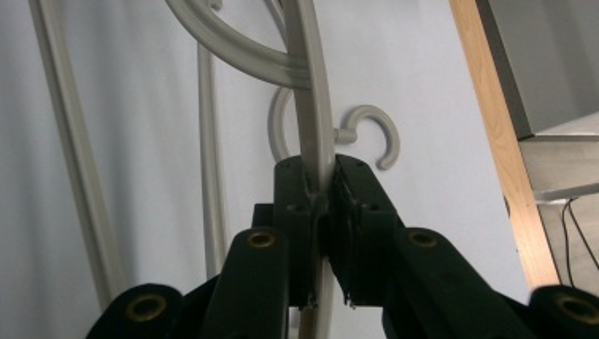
Compute the norm of the vector from pixel column 199, row 48 to pixel column 151, row 220. (in cm) Somewhere around 14.0 cm.
Compute the norm of the vector from pixel column 183, row 147 to pixel column 242, row 109. (in cm) Somewhere around 5.8 cm.
Compute the norm of the vector from pixel column 580, row 99 to pixel column 442, row 97. (in cm) Somewhere around 137.5 cm.
